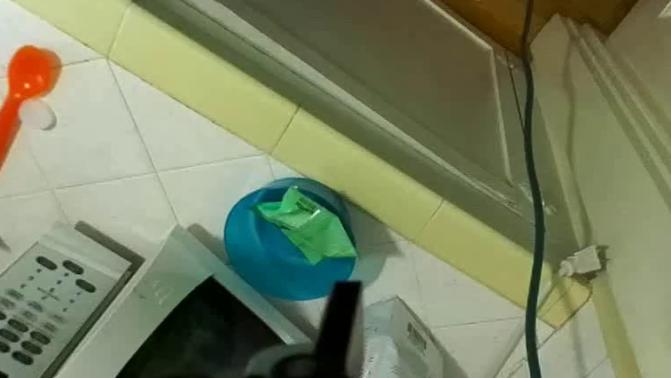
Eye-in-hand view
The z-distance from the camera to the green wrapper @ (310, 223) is 22.7in.
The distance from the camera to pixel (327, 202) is 22.5in.
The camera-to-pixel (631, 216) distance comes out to 26.2in.
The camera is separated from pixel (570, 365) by 23.3in.
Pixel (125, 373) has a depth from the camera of 18.6in.
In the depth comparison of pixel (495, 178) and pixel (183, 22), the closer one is pixel (183, 22).
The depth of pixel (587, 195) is 30.9in.
